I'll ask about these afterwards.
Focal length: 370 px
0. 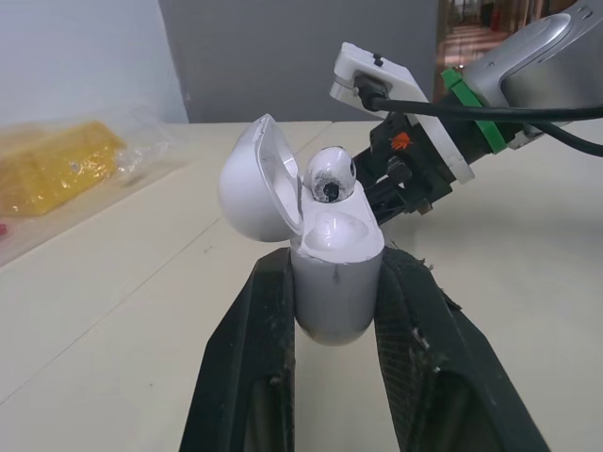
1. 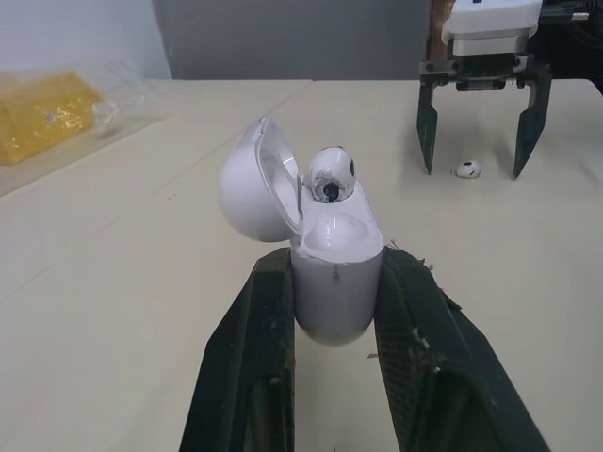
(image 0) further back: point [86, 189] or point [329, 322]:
Point [86, 189].
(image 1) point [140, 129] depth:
49.9 cm.
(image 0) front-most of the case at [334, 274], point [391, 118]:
The case at [334, 274].
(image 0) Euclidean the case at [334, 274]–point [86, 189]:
49.7 cm.
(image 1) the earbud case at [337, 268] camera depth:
7.5 cm.
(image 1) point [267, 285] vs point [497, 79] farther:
Point [497, 79].
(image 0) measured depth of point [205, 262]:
31.2 cm.
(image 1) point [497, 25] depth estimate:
21.9 cm.
